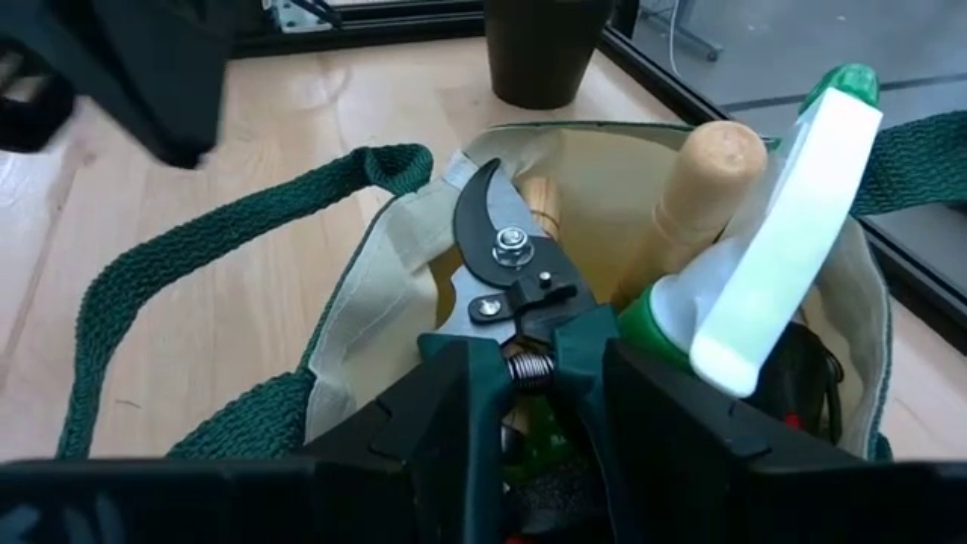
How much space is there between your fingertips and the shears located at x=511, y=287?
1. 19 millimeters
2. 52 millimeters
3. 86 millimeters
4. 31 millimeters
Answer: 1
